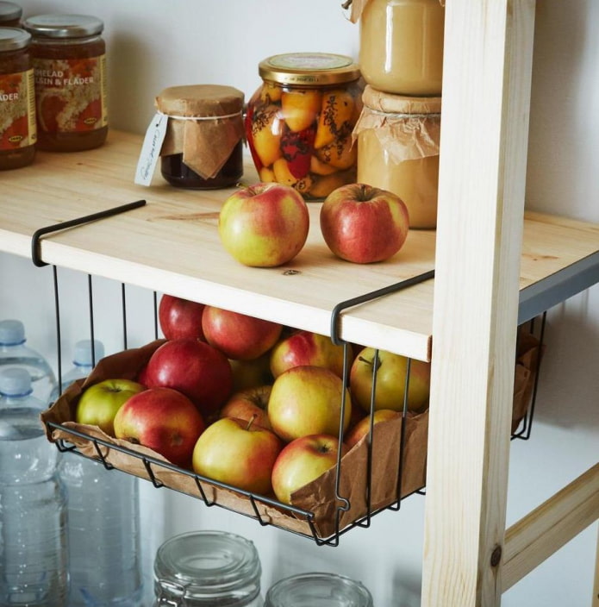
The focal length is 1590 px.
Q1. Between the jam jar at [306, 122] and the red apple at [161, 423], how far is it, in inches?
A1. About 13.0 inches

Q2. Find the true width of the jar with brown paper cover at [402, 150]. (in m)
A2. About 0.082 meters

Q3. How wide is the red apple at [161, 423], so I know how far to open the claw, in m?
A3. About 0.078 meters

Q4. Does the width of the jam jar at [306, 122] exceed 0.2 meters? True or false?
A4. False

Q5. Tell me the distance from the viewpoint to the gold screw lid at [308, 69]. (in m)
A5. About 1.569 meters

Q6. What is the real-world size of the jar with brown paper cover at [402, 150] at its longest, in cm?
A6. About 13.4 centimeters

